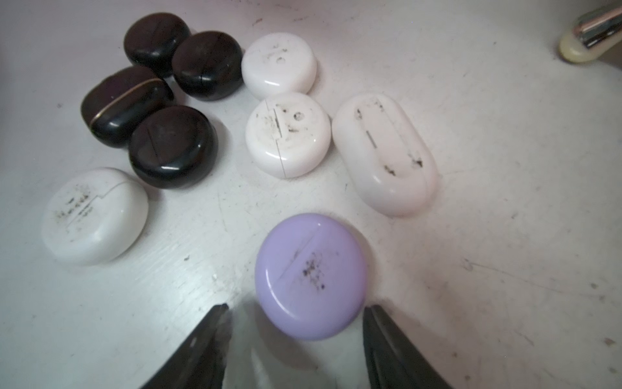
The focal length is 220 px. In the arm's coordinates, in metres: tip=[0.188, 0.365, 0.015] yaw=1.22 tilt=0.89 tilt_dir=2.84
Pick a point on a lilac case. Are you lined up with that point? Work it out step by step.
Lilac case: pixel (311, 276)
Spot straight below the gripper: (301, 318)
Offset right in the picture ~ 0.005 m
Offset up in the picture ~ 0.015 m
Picture right, in the arm's axes = (cos(yaw), sin(yaw)) = (cos(1.22), sin(1.22)) = (0.344, 0.939)
Picture up, in the arm's axes = (-sin(yaw), cos(yaw)) = (-0.939, 0.344)
Move = offset right * picture right + offset up * picture up = 0.005 * (0.344, 0.939) + 0.015 * (-0.939, 0.344) = (-0.012, 0.010) m
Goal = tip + move = (0.188, 0.365) + (-0.012, 0.010) = (0.176, 0.375) m
Distance to move = sqrt((-0.012)**2 + 0.010**2) = 0.016 m
Lined up (within 0.02 m)? 0.016 < 0.02, so yes
